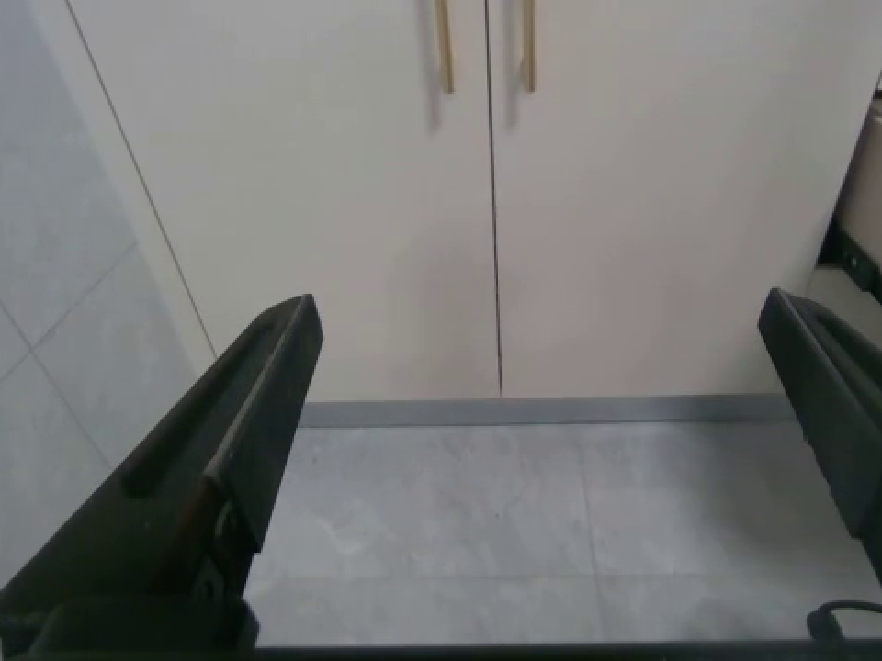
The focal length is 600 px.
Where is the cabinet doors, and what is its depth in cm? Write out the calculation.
Pixel: (484, 184)
Endpoints: (152, 200), (492, 196)
Apparent span = √((492 − 152)² + (200 − 196)²) = 340 px
Real span ≈ 39.9 cm
Distance = focal length × real span / apparent span = 600 × 39.9 / 340 = 70.4 cm
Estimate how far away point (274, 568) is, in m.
0.790
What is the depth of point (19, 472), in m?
0.532
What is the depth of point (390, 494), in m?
0.897
